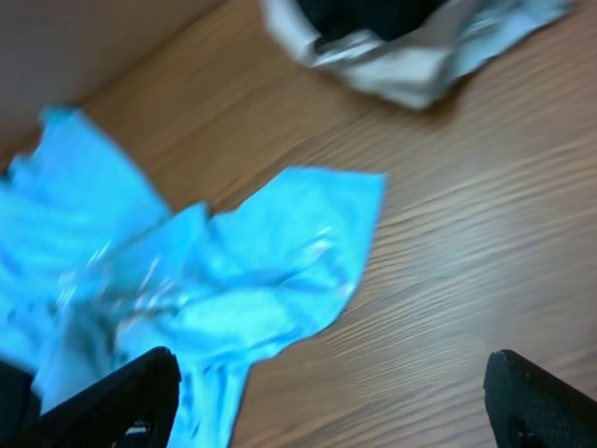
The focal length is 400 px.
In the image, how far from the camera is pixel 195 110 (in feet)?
1.813

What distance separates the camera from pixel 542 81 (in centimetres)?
35.1

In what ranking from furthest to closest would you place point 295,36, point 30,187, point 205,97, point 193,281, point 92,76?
1. point 30,187
2. point 92,76
3. point 205,97
4. point 193,281
5. point 295,36

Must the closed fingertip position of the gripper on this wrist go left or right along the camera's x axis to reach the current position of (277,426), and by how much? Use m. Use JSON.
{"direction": "left", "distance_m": 0.028}

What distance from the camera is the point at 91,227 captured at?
609mm

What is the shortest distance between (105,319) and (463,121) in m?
0.509

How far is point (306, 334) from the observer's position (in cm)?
42.0

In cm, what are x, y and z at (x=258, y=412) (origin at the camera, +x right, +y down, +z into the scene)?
(-4.2, 20.0, 43.2)

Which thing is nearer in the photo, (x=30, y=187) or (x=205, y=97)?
(x=205, y=97)

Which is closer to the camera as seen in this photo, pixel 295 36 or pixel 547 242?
pixel 547 242

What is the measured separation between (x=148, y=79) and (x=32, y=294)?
1.198 ft

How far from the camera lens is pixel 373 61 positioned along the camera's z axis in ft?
1.149

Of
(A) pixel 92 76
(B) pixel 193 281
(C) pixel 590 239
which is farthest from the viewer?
(A) pixel 92 76

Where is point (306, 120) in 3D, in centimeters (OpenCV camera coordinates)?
(1.0, -12.0, 46.6)

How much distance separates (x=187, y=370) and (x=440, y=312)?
11.75 inches

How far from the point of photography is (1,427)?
0.615 m

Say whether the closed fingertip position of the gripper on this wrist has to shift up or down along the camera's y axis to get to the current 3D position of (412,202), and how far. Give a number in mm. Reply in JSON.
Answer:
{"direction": "up", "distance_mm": 56}

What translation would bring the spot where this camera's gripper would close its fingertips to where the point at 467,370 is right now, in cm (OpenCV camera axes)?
(14.0, 9.4, 24.7)

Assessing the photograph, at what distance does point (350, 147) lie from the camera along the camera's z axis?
0.433 metres

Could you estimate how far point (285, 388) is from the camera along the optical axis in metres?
0.422

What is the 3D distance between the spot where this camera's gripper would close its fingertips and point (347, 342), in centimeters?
31.7

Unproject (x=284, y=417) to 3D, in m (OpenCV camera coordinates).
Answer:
(-0.014, 0.199, 0.417)

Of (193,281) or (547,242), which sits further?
(193,281)

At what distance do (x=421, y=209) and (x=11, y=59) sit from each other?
0.561 metres

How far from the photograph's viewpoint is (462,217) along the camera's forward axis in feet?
1.200

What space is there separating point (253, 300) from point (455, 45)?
32.8cm

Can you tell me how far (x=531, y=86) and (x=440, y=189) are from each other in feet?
0.410
